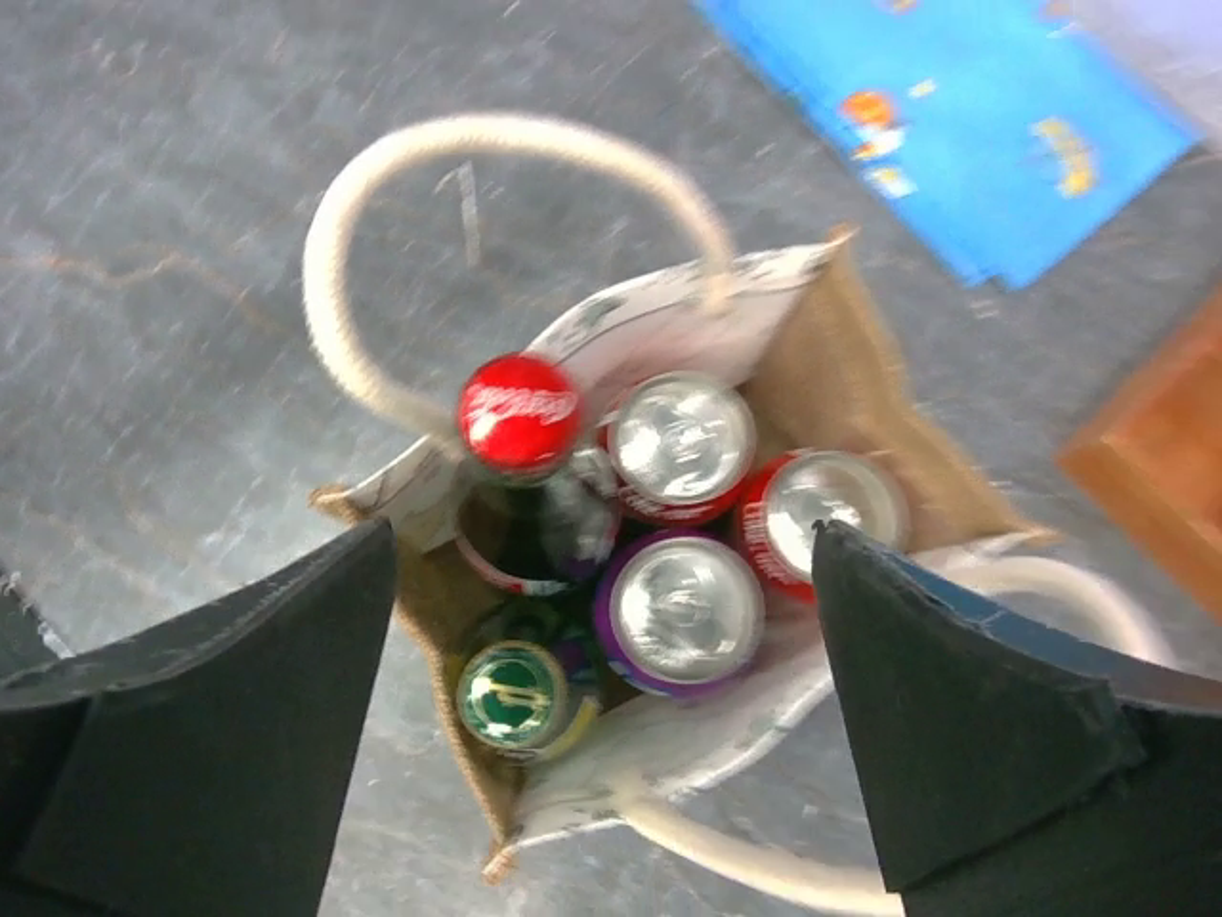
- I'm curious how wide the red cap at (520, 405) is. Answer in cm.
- 2.5 cm
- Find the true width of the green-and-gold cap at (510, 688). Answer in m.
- 0.031 m
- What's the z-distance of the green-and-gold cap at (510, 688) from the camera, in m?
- 0.204 m
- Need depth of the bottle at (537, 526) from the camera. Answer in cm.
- 23.9 cm
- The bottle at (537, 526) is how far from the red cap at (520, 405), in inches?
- 3.6 in
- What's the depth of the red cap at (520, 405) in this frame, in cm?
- 15.3 cm
